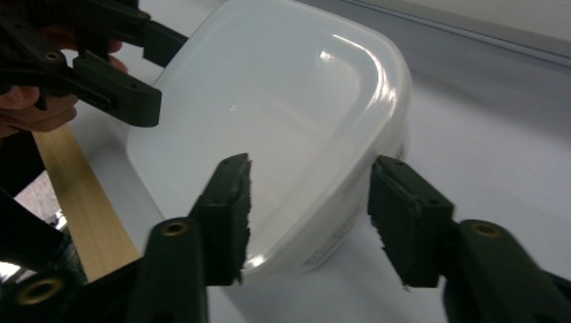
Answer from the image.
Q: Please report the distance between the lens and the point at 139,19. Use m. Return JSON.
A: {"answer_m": 0.180}
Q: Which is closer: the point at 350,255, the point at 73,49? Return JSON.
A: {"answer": "point at 350,255"}
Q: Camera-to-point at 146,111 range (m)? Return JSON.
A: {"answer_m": 0.143}
